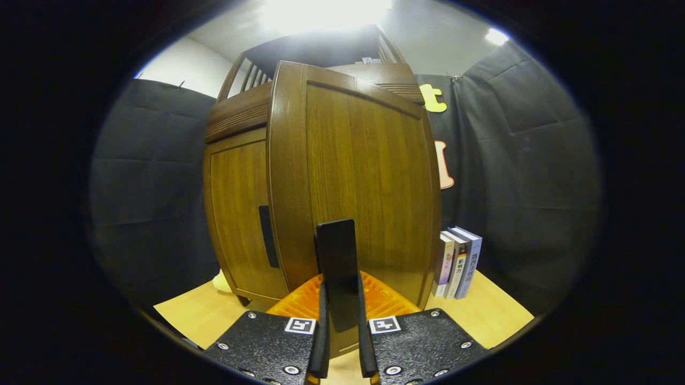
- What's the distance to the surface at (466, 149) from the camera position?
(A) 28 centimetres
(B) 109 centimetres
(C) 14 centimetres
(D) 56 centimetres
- D
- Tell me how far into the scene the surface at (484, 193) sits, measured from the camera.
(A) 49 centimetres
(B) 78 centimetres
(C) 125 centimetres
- A
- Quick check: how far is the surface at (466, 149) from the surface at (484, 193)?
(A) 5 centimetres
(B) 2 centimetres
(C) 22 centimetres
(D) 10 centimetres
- C
